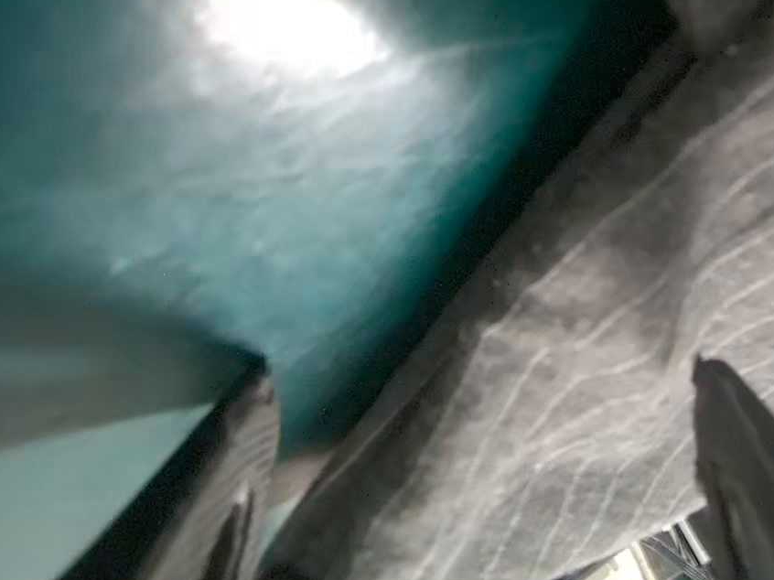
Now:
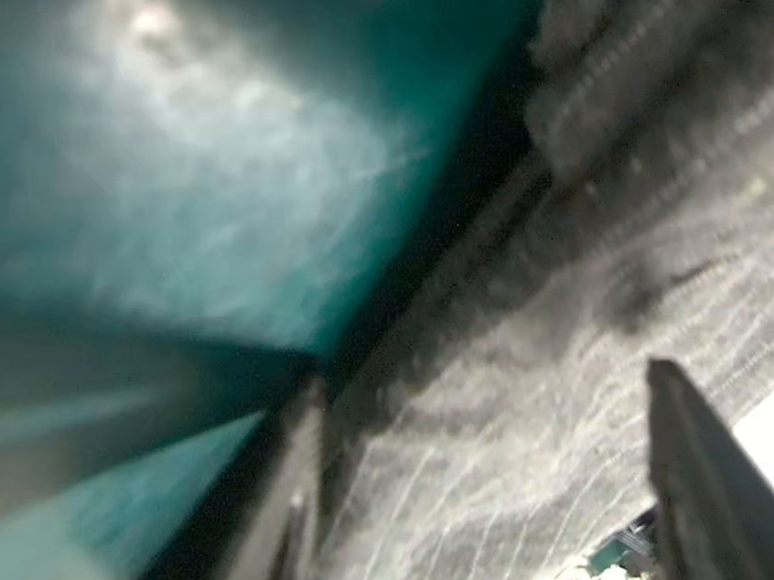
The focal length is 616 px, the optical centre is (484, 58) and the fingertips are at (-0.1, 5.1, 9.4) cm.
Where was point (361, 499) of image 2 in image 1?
[474, 389]
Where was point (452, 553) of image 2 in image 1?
[543, 493]
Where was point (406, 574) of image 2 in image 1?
[499, 502]
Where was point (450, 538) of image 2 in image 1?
[542, 476]
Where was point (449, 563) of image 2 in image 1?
[540, 502]
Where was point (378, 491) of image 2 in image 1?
[490, 383]
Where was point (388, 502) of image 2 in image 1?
[497, 399]
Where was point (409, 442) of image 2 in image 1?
[524, 331]
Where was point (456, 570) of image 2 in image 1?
[546, 510]
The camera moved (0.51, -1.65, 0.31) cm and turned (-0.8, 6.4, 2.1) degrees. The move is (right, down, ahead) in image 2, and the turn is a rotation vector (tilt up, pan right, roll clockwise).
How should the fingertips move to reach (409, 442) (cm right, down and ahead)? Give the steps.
Match in image 1: (524, 331)
Lens distortion: small
Corrected for the turn = (524, 331) rotated by (0.8, -6.4, -2.1) degrees = (465, 320)
Disparity in y = 320 − 442 = -122 px
Pixels from centre = 320 − 58 = 262 px
Depth = (focal length × move down − pixels from centre × move ahead) ÷ disparity = (616 × (-1.65) − 262 × 0.31) ÷ (-122) = (-1016.4 − 81.22) ÷ (-122) = -1097.62 ÷ (-122) = 9.0 cm
Right of the camera ≈ -1.1 cm
Down from the camera ≈ 5.3 cm
Offset = (right, down, depth) − fingertips = (-1.1, 5.3, 9.0) − (-0.1, 5.1, 9.4) = (-1.0, 0.2, -0.4) cm
Between the fingers? yes
